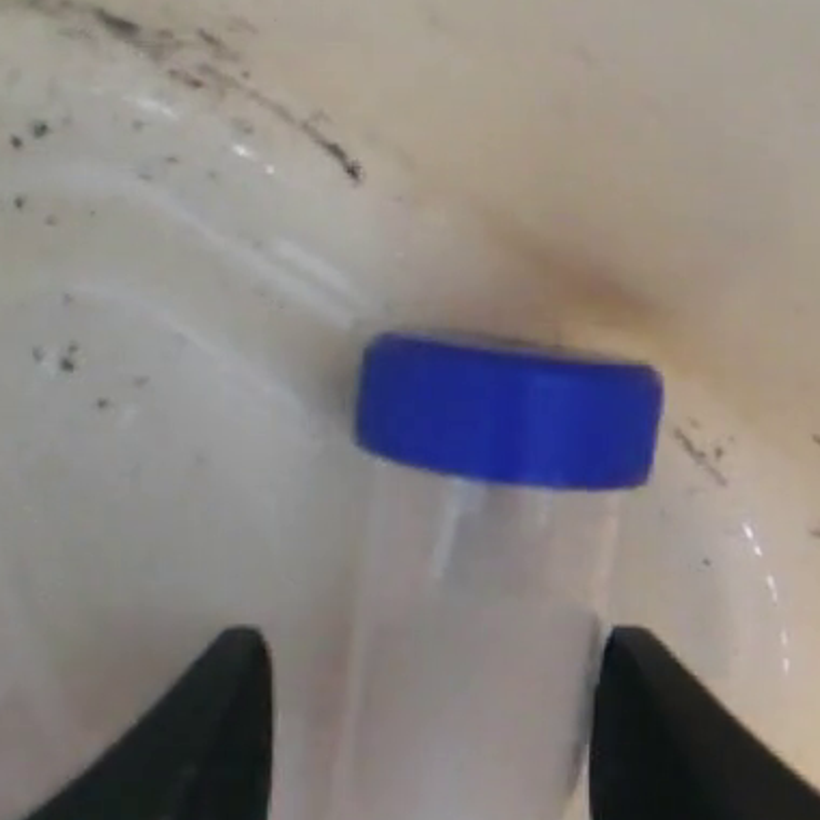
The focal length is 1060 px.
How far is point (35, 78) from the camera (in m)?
0.115
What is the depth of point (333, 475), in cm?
13.3
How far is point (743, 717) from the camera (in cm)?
15.0
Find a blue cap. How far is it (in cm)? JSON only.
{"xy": [508, 408], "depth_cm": 10.7}
